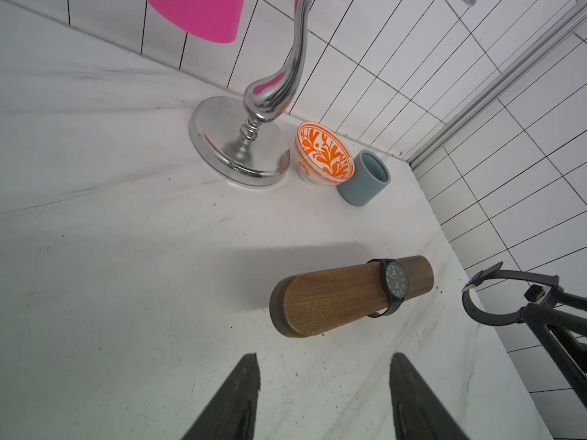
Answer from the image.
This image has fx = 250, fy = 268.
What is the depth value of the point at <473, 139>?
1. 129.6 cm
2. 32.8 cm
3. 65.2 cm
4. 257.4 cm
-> 3
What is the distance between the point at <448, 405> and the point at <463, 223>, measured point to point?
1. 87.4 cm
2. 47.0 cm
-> 2
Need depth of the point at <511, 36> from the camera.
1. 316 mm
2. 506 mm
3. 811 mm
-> 2
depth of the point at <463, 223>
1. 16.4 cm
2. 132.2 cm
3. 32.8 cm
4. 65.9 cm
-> 4
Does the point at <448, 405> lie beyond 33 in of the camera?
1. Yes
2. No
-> 2
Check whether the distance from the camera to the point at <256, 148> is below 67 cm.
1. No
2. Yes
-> 2
